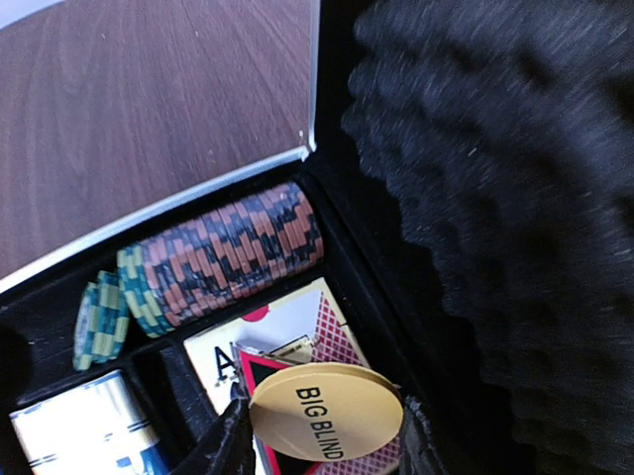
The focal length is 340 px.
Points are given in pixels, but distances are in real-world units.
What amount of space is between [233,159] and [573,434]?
0.203 meters

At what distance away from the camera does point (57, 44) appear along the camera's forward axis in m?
0.198

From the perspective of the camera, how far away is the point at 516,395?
10.2cm

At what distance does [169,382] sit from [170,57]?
0.216 meters

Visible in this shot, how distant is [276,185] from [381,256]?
5.3 centimetres

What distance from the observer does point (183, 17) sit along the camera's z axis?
22.8 cm

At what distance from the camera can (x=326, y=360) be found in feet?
0.428

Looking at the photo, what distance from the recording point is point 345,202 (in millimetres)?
140

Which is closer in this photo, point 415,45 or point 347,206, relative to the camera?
point 415,45

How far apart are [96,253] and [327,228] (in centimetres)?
10.2

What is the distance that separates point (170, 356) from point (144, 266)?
0.051 meters

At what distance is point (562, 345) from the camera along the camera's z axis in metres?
0.071

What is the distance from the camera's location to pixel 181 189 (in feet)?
0.565

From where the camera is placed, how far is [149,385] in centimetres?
12.4

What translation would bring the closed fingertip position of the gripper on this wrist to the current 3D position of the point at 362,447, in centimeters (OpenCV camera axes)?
(1.1, 1.4, 0.1)

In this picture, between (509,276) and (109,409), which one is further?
(109,409)

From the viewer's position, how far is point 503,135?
0.064 m

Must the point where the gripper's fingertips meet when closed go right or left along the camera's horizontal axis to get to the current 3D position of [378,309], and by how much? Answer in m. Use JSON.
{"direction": "right", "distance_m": 0.021}

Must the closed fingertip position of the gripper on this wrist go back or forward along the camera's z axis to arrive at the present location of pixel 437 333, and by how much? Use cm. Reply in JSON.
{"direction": "forward", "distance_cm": 3.3}

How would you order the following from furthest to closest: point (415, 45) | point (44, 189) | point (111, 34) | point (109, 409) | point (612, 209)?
point (111, 34)
point (44, 189)
point (109, 409)
point (415, 45)
point (612, 209)

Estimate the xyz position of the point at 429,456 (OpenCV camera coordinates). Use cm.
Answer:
(2.4, 4.9, 6.0)

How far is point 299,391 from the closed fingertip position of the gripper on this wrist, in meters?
0.014

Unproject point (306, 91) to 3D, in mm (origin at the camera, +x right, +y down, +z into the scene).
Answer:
(-10, -97, 214)

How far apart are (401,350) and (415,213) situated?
2.10 inches

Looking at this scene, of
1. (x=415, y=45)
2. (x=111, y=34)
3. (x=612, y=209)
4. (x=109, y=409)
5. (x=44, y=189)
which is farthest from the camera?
(x=111, y=34)

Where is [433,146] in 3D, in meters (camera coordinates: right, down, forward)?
(0.032, -0.025, 0.091)

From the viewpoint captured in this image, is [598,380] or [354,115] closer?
[598,380]
